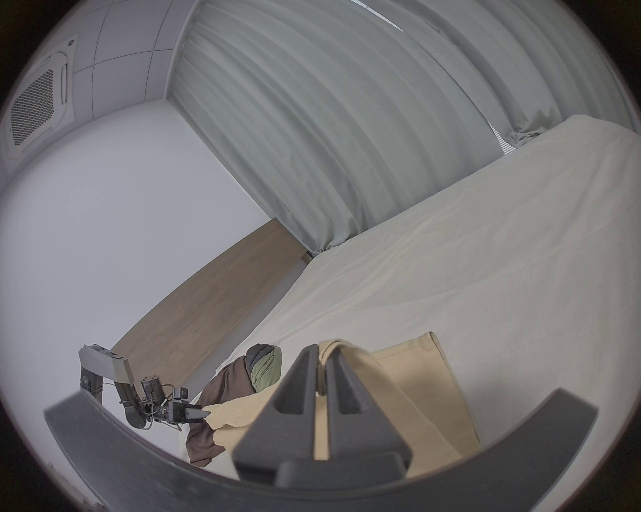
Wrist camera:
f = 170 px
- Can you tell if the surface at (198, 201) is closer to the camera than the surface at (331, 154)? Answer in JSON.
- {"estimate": false}
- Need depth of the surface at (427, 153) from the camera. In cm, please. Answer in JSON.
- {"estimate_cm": 68.5}
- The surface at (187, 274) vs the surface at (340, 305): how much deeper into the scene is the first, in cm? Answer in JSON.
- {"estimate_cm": 36.2}
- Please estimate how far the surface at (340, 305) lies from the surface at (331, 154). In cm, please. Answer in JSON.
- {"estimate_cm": 87.0}
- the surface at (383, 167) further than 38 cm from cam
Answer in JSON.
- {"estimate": true}
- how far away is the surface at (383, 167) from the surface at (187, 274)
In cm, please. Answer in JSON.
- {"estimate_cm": 129.7}
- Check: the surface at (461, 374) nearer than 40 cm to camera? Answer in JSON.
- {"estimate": true}
